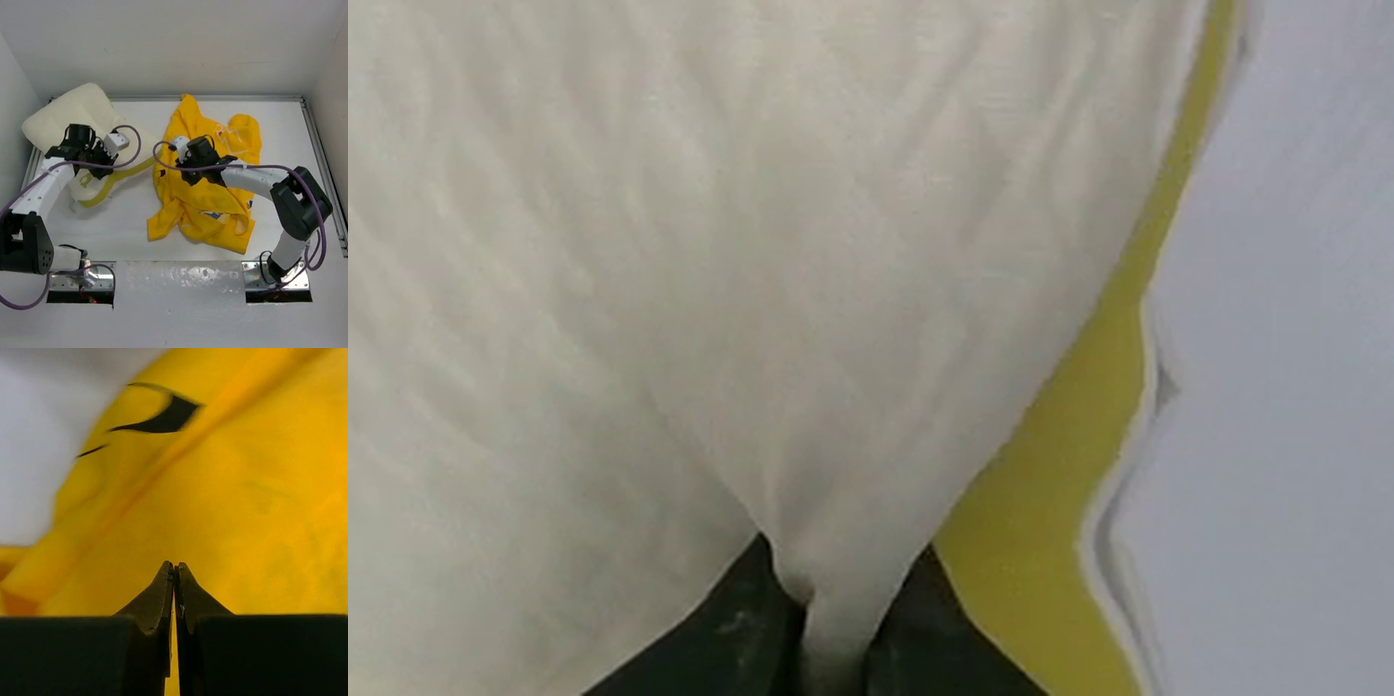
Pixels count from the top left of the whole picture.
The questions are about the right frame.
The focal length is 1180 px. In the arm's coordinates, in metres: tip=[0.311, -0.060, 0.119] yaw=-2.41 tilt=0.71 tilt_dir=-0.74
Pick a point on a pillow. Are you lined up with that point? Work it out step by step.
Pillow: at (518, 139)
Going straight down, the gripper lands at: (906, 403)
Gap right in the picture ≈ -0.066 m
Gap up in the picture ≈ 0.055 m
Picture right, in the arm's axes = (cos(yaw), sin(yaw)) = (cos(-2.41), sin(-2.41)) = (-0.744, -0.668)
Picture up, in the arm's axes = (-sin(yaw), cos(yaw)) = (0.668, -0.744)
Move = gap right · picture right + gap up · picture up = -0.066 · (-0.744, -0.668) + 0.055 · (0.668, -0.744) = (0.086, 0.003) m
Goal = tip + move = (0.311, -0.060) + (0.086, 0.003) = (0.397, -0.057) m
Distance to move = √(0.086² + 0.003²) = 0.086 m
Lined up (within 0.02 m)? 0.086 ≥ 0.02, so no
